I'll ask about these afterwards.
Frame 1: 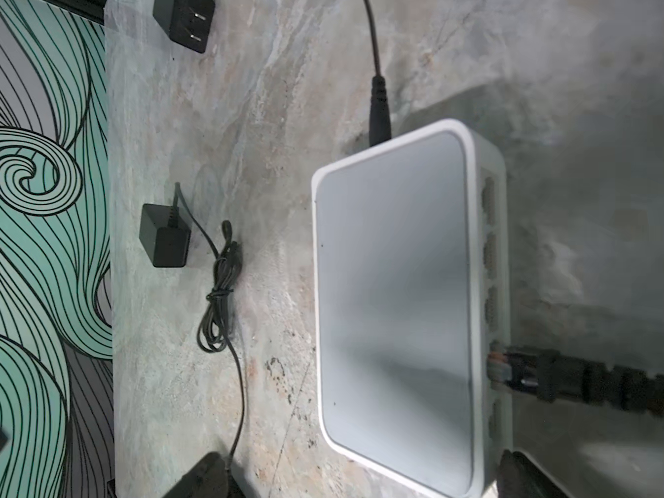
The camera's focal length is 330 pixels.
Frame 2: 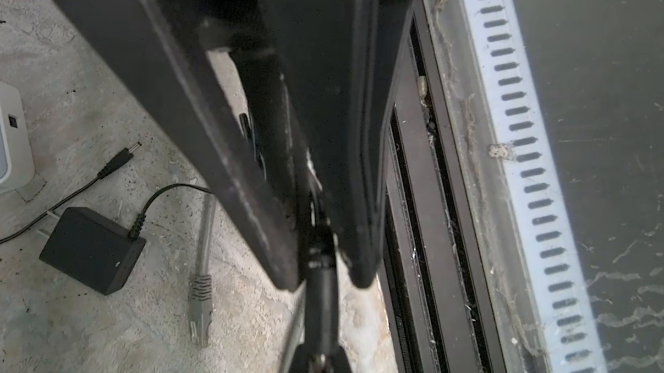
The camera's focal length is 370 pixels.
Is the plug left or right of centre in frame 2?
Left.

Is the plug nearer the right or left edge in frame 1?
Right.

